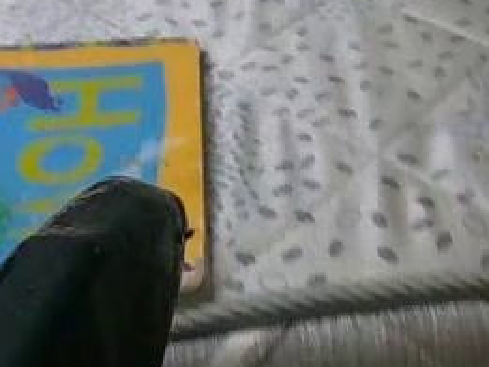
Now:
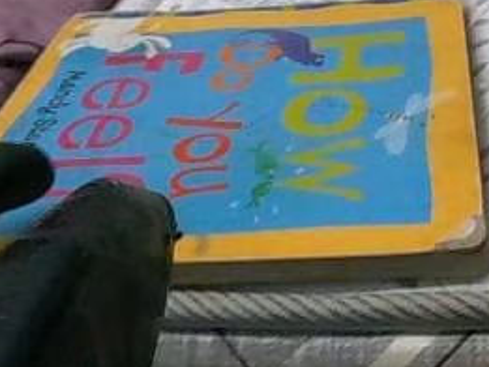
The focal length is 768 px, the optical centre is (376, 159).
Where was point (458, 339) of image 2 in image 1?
[282, 328]
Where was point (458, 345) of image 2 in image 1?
[283, 333]
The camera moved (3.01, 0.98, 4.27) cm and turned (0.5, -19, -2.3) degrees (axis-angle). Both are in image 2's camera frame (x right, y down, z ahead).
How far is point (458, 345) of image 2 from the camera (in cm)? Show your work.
Same point in image 1: (283, 333)
Lens distortion: small
With the camera's turn undone = (283, 333) rotated by (-0.5, 19, 2.3) degrees = (533, 344)
Parallax in x = 533 - 458 = 75 px
Pixels from centre = 533 - 376 = 157 px
Depth = (focal length * move right - pixels from centre * move ahead) / parallax = (768 * 3.01 - 157 * 4.27) / 75 = (2311.68 - 670.39) / 75 = 1641.29 / 75 = 21.9 cm
